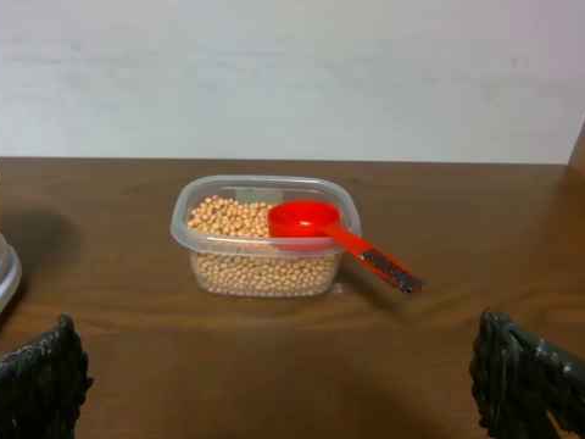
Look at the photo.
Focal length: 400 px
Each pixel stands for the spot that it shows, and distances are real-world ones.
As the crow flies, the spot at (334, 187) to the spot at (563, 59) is 0.456 m.
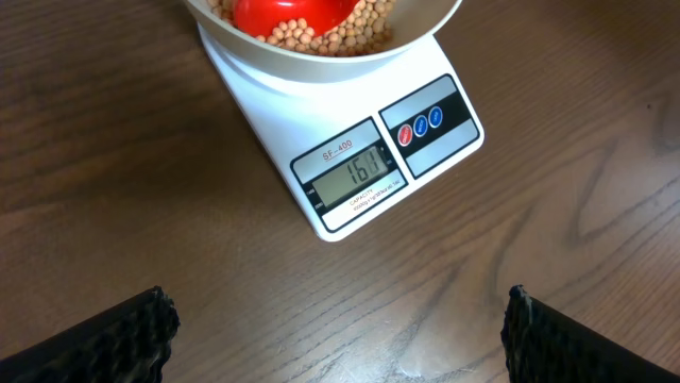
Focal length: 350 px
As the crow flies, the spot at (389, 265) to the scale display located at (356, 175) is 0.069 m.
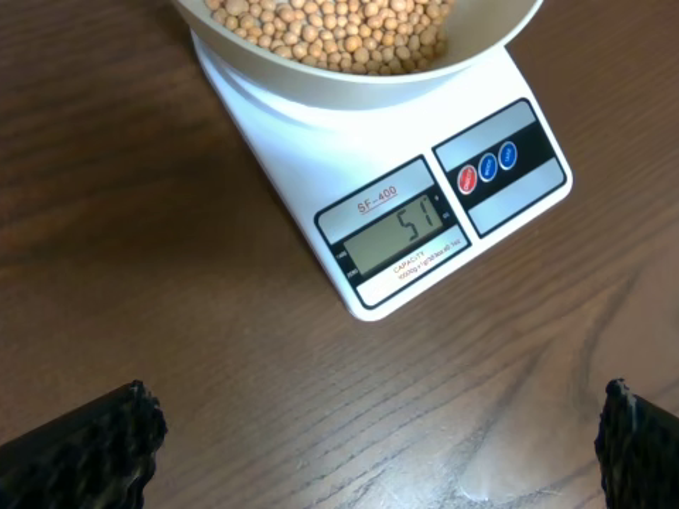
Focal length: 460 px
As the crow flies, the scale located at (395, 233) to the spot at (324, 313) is 0.053 m.
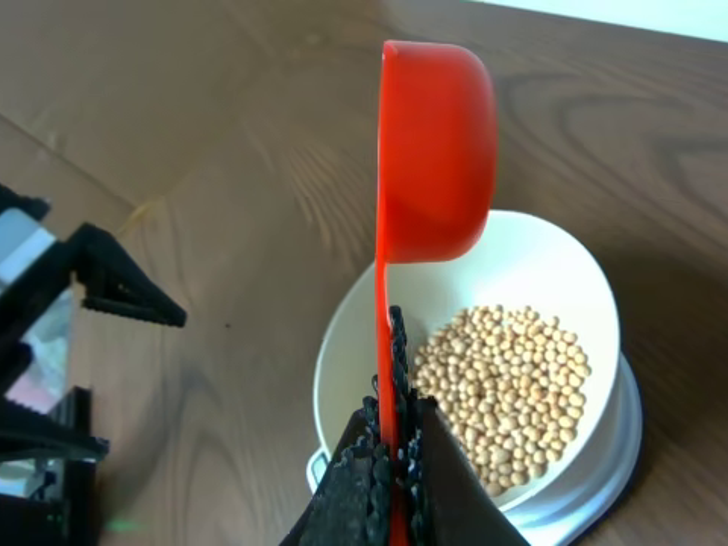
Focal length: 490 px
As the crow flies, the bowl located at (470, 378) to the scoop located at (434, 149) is 0.214 m.
